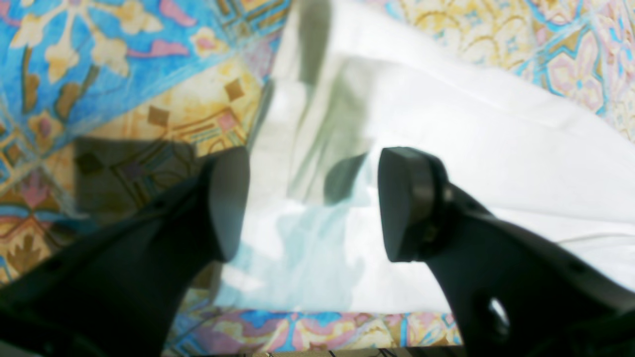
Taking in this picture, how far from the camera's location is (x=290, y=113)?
0.428 feet

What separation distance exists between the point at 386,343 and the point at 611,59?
28.7 cm

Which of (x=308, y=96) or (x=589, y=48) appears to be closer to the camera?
(x=308, y=96)

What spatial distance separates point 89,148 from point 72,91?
0.073 feet

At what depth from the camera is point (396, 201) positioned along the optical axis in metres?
0.090

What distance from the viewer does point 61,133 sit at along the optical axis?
0.347 feet

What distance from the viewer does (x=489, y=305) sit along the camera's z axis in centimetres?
6.9

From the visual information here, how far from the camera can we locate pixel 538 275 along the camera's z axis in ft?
0.179

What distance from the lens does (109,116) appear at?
0.110m

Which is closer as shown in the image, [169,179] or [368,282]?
[169,179]

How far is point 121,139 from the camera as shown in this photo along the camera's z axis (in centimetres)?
11.2

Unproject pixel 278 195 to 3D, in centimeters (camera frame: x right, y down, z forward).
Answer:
(-2.3, 0.7, 13.8)

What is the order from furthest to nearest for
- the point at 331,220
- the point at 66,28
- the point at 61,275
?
the point at 331,220 → the point at 66,28 → the point at 61,275

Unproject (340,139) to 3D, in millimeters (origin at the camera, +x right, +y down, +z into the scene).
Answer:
(9, -21, 136)

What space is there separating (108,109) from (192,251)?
76 millimetres

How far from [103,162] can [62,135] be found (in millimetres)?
17

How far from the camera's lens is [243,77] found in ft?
0.408

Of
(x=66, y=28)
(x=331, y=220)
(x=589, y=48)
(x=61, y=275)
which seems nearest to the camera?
(x=61, y=275)

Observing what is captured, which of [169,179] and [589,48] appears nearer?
[169,179]

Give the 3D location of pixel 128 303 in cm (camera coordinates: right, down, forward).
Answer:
(-4.4, 2.8, 6.0)

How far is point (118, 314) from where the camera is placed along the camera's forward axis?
58 mm

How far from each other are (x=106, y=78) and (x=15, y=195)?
59 mm

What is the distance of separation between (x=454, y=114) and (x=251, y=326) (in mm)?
164
